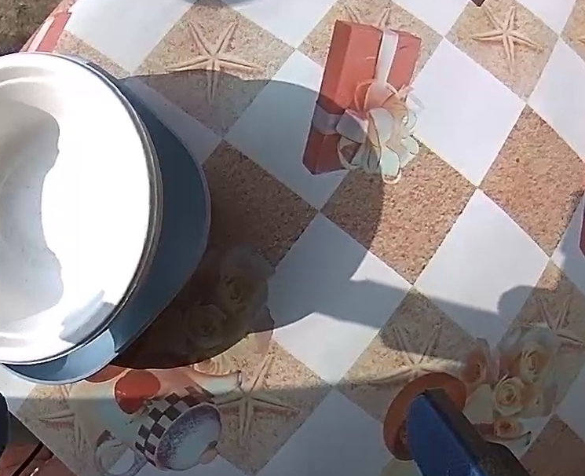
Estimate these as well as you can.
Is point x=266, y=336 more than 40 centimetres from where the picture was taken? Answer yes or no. no
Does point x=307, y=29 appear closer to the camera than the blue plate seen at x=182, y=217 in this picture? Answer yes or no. no
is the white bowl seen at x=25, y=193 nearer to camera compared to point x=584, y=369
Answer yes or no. yes
